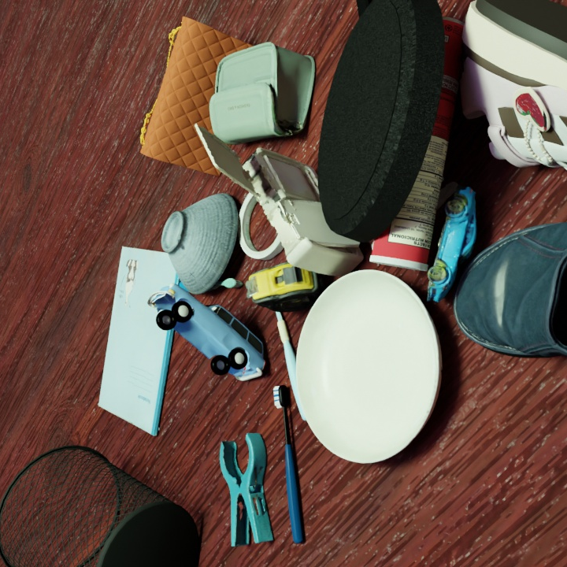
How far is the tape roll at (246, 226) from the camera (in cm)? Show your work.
Opposite edges: (245, 196), (278, 254)
True size parallel to the image plane ~ 8.0 cm
Size in the image = sqrt((278 - 245)**2 + (254 - 196)**2) = 67 px
Focal length ~ 720 px
Depth = focal length * true size / size in the image = 720 * 8.0 / 67 = 86.0 cm
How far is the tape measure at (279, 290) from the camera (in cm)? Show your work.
Opposite edges: (245, 287), (322, 287)
True size parallel to the image plane ~ 8.1 cm
Size in the image = 322 - 245 = 77 px
Depth = focal length * true size / size in the image = 720 * 8.1 / 77 = 75.7 cm
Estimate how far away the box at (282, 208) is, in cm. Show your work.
Opposite edges: (194, 124), (358, 265)
True size parallel to the image plane ~ 21.3 cm
Size in the image = sqrt((358 - 194)**2 + (265 - 124)**2) = 216 px
Depth = focal length * true size / size in the image = 720 * 21.3 / 216 = 71.0 cm
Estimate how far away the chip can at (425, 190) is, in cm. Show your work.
Opposite edges: (443, 19), (399, 267)
True size parallel to the image plane ~ 22.3 cm
Size in the image = sqrt((443 - 399)**2 + (267 - 19)**2) = 252 px
Depth = focal length * true size / size in the image = 720 * 22.3 / 252 = 63.7 cm
